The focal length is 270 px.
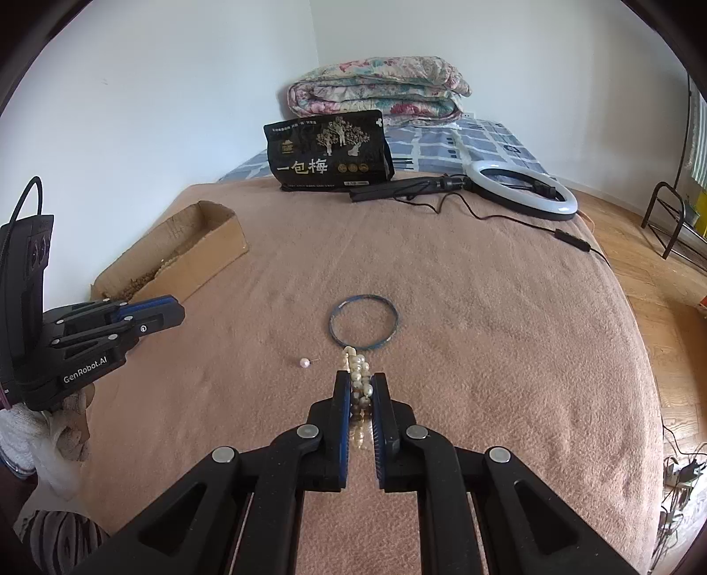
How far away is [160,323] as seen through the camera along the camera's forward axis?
0.16 metres

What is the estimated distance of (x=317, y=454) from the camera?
6.7 cm

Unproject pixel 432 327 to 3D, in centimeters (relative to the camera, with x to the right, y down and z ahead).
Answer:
(7.5, 2.0, 26.0)

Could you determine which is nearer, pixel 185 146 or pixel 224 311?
pixel 224 311

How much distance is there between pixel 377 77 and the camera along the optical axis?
0.76 m

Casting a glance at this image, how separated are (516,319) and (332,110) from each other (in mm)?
1097

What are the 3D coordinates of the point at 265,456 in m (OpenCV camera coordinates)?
(-0.023, 0.039, 0.060)

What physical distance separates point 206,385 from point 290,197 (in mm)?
394

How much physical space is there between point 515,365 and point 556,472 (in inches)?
4.35

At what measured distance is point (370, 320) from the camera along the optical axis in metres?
0.28

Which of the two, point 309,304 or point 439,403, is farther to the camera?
point 309,304

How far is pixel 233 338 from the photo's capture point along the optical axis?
10.90 inches

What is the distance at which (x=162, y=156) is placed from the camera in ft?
1.66

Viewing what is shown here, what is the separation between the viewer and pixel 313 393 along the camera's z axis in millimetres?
227

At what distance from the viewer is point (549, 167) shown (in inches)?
46.34

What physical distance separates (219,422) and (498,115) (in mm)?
1718

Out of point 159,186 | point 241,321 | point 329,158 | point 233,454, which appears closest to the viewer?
point 233,454
